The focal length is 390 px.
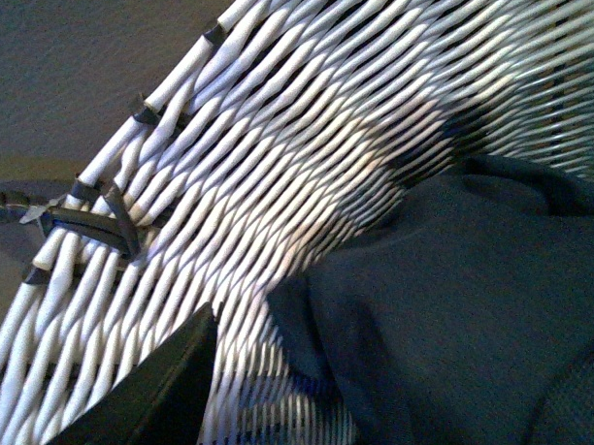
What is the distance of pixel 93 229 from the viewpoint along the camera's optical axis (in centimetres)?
13.2

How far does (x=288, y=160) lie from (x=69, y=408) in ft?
0.42

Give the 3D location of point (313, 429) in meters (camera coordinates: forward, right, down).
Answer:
(0.241, 0.011, 0.130)

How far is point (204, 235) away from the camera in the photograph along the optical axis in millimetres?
162

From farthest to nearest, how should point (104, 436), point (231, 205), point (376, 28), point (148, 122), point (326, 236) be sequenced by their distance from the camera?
point (326, 236), point (231, 205), point (376, 28), point (148, 122), point (104, 436)

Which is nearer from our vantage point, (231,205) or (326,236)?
(231,205)

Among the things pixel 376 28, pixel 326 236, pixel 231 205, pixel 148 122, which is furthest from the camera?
pixel 326 236

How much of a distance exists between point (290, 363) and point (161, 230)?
115 millimetres

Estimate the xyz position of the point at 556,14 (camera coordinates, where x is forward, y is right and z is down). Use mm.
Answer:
(161, 108, -87)

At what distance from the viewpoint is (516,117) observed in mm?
203

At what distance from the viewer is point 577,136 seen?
0.698ft

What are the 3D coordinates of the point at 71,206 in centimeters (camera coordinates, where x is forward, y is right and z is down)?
(13.0, -7.7, -0.6)

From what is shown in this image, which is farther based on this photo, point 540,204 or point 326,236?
point 326,236

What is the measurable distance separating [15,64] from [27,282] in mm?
69

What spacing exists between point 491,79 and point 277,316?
0.16 metres

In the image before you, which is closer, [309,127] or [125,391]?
[125,391]

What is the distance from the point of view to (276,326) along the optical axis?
21.6cm

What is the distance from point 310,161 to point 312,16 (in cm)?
6.5

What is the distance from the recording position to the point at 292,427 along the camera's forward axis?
23.0 cm

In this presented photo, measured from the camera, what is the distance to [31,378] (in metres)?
0.13

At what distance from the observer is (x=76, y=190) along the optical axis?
0.420 feet

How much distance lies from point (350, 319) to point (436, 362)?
44 millimetres

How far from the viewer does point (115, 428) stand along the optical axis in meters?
0.06
